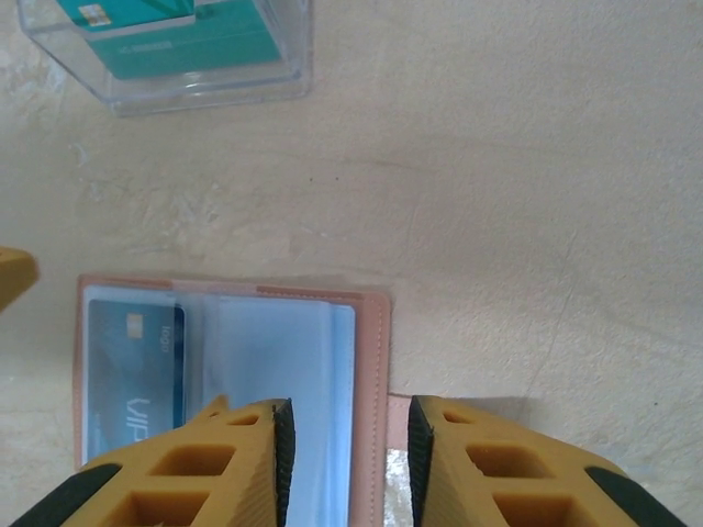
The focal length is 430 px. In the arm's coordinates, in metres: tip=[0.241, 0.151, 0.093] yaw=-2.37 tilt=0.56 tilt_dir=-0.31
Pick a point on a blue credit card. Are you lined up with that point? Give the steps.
Blue credit card: pixel (135, 403)
Spot straight below the gripper: (411, 349)
Error right in the picture: about -0.128 m
Error up in the picture: about -0.031 m
Picture right, in the arm's axes = (cos(yaw), sin(yaw)) = (cos(-2.37), sin(-2.37)) = (-0.717, -0.697)
Picture up, in the arm's axes = (-sin(yaw), cos(yaw)) = (0.697, -0.717)
Move = error right * picture right + error up * picture up = -0.128 * (-0.717, -0.697) + (-0.031) * (0.697, -0.717) = (0.070, 0.111) m
Target = tip + move = (0.241, 0.151) + (0.070, 0.111) = (0.311, 0.262) m
Length of the move = sqrt(0.070^2 + 0.111^2) = 0.131 m
Lined up (within 0.02 m)? 0.131 >= 0.02, so no
